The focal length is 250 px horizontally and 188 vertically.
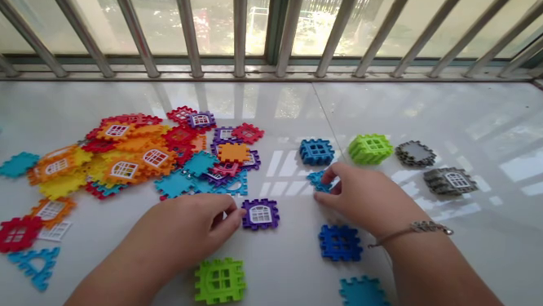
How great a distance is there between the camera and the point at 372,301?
33.3cm

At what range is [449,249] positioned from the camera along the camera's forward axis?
0.259 m

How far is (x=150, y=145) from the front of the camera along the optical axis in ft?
1.304

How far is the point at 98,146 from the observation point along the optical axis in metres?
0.395

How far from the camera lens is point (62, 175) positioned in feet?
1.187

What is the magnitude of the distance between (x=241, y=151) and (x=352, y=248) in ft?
0.786

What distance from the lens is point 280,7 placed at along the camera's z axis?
475mm

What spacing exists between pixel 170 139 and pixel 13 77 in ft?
1.477

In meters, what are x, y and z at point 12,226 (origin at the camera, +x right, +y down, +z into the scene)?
(-0.346, 0.128, 0.333)

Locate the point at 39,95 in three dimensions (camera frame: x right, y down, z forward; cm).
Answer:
(-52.4, -16.9, 52.4)

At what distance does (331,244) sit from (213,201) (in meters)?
0.180

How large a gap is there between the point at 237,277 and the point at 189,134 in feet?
0.969

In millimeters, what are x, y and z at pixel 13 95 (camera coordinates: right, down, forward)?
(-573, -167, 512)

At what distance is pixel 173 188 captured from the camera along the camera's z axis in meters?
0.387

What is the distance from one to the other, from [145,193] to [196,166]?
89 millimetres

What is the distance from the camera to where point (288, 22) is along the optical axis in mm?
455

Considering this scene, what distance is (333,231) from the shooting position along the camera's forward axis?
0.370 metres
